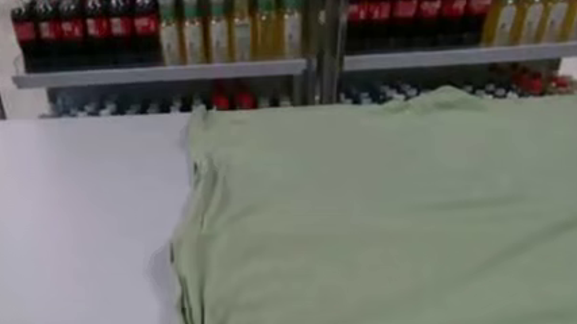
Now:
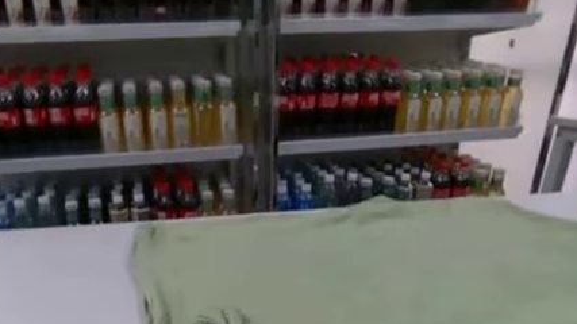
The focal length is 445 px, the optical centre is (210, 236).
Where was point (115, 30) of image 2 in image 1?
out of view
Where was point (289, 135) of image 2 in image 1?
[358, 49]
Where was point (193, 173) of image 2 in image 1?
[254, 91]
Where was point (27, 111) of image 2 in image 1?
[89, 21]
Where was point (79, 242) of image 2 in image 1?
[126, 130]
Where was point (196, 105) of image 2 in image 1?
[259, 15]
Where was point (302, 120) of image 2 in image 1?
[373, 32]
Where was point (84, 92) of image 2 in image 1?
[145, 1]
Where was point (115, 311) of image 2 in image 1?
[152, 182]
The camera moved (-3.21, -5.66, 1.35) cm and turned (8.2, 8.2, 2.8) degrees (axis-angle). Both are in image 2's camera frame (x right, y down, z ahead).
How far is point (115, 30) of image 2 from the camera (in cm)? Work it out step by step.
Match in image 1: out of view, so can't triangulate
Depth by eye ≈ 123.0 cm
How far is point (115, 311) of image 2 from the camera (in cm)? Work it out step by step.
Match in image 1: (152, 182)
Lens distortion: small
Without the rotation = (152, 182) rotated by (-8.2, -8.2, -2.8) degrees = (85, 250)
Parallax in y = 250 − 311 = -61 px
Pixels from centre = 250 − 236 = 14 px
Depth = (focal length × move down − pixels from centre × move ahead) ÷ parallax = (445 × (-5.66) − 14 × 1.35) ÷ (-61) = (-2518.7 − 18.9) ÷ (-61) = -2537.6 ÷ (-61) = 41.6 cm
